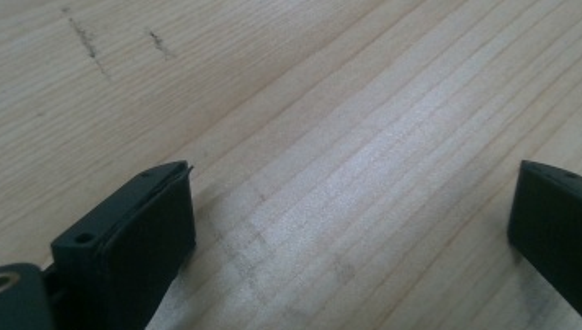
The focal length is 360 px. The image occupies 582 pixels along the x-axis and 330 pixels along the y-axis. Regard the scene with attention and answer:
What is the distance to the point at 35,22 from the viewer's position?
13.7 cm

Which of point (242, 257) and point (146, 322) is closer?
point (146, 322)

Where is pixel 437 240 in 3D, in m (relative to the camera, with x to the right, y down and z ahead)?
(0.041, 0.021, 0.097)

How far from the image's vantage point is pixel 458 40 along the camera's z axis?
0.122 m

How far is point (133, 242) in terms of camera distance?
0.065m

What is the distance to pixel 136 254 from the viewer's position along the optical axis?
0.217ft

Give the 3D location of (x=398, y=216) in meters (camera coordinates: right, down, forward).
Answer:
(0.031, 0.015, 0.100)

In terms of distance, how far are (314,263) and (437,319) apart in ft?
0.114

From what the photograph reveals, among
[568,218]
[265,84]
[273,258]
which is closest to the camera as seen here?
[568,218]

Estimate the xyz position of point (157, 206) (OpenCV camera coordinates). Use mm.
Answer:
(-27, 8, 73)

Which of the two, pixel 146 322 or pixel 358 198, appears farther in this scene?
pixel 358 198

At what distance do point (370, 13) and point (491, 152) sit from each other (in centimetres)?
6.6

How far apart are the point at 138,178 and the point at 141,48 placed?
71 millimetres

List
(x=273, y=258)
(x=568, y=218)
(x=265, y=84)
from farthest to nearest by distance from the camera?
(x=265, y=84)
(x=273, y=258)
(x=568, y=218)

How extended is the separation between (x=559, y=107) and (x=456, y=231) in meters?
0.057

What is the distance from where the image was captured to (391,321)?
91mm

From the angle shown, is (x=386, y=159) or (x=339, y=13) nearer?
(x=386, y=159)

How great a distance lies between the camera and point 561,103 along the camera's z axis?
0.110 meters

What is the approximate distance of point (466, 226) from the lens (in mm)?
98

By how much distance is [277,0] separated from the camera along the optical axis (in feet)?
0.440

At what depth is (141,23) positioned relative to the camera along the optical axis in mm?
134

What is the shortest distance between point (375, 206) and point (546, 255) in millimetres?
43

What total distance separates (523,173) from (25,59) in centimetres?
16.3
